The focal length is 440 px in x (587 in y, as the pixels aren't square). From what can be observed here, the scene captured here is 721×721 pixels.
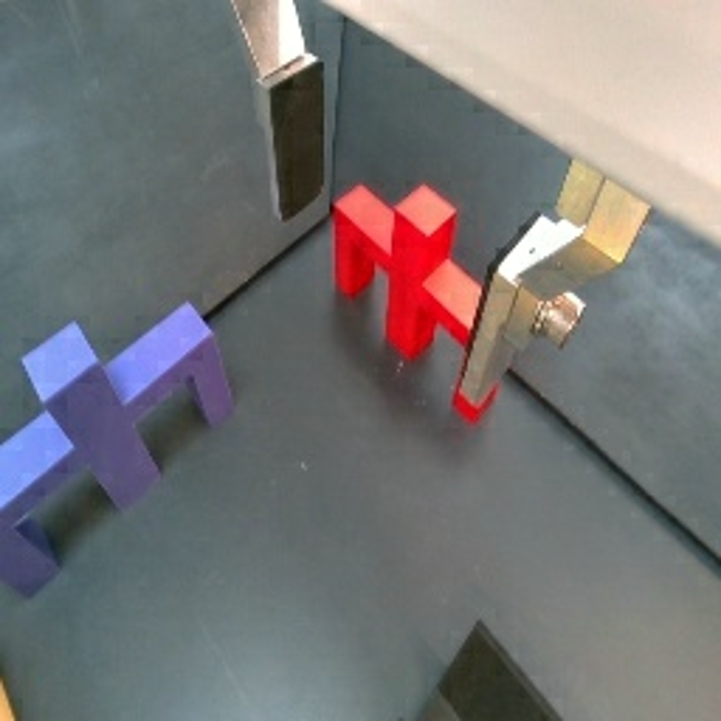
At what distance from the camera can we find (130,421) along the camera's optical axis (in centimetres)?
27.0

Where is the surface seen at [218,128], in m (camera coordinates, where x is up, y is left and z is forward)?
(0.152, 0.115, 0.377)

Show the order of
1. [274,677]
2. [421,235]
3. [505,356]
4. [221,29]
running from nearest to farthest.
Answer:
[505,356]
[274,677]
[421,235]
[221,29]

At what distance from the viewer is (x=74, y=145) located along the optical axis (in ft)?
1.050

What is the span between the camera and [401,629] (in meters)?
0.268

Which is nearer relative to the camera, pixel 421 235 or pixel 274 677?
pixel 274 677

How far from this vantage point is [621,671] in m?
0.258

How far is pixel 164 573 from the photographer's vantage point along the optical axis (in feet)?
0.927

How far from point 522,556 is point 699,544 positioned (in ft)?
0.398

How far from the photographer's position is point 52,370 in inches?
9.13

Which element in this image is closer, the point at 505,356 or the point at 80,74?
the point at 505,356

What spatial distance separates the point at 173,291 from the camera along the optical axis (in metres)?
0.359

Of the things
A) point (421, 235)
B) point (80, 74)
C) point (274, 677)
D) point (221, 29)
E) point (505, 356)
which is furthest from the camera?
point (221, 29)

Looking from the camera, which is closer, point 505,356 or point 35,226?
point 505,356

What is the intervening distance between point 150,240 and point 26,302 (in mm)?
91

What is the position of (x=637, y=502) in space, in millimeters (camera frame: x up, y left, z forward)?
(-74, -201, 307)

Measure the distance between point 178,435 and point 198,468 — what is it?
0.028 meters

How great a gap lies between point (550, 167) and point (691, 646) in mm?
259

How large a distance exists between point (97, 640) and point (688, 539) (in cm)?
38.5

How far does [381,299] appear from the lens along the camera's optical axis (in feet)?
1.296

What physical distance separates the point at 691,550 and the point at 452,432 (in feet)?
0.545

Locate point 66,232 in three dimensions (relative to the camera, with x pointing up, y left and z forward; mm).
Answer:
(72, 209, 319)

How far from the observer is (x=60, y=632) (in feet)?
0.872
